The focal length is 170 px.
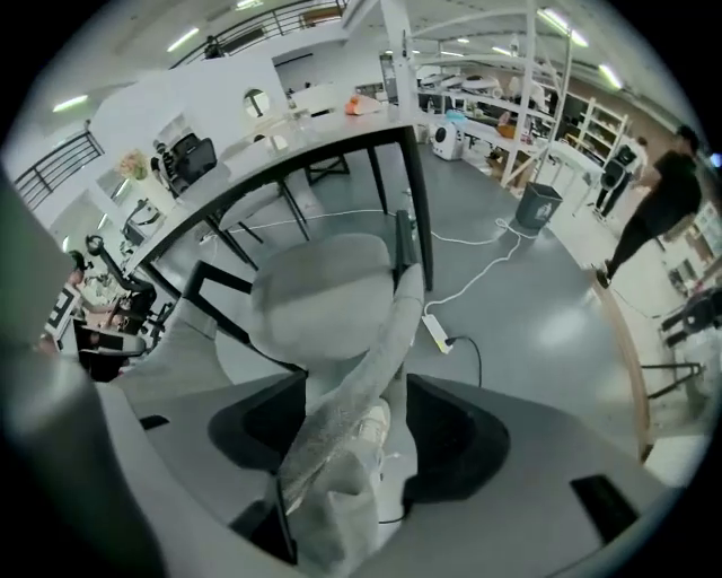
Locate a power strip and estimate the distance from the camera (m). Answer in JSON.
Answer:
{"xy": [438, 330], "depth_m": 0.705}

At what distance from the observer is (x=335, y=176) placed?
1.702 metres

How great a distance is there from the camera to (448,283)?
32.42 inches

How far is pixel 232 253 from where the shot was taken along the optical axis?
141.1cm

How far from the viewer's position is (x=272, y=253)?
49.11 inches

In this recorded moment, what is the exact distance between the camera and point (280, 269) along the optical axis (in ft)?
1.616

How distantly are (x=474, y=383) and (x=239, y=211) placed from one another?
1.504m

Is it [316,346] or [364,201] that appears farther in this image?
[364,201]

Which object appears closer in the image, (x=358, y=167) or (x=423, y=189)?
(x=423, y=189)

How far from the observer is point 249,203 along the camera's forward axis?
870 millimetres

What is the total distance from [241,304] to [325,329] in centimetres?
99.9

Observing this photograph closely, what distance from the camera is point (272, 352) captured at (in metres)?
0.389

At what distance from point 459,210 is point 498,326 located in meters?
0.870

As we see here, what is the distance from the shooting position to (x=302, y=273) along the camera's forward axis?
1.522 feet

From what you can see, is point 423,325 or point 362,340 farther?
point 423,325

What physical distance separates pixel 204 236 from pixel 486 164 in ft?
12.212

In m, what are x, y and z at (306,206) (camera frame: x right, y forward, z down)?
(-0.475, 1.495, -0.831)

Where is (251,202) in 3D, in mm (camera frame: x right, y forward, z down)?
(-640, 875, -551)
